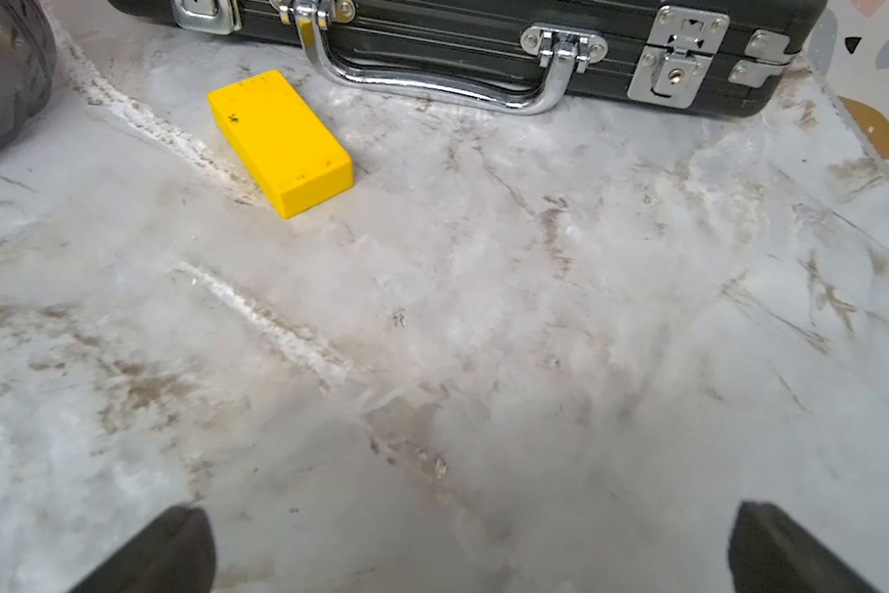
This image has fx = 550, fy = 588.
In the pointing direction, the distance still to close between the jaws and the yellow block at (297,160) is 12.4 centimetres.
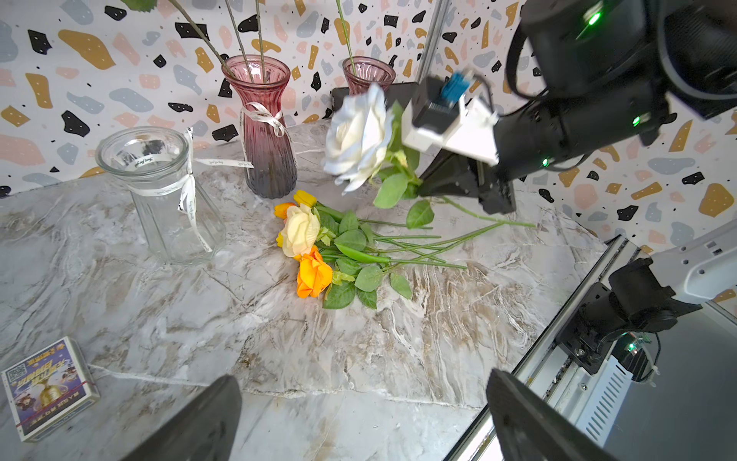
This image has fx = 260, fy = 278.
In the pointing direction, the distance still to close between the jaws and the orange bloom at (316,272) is 27.3 centimetres.
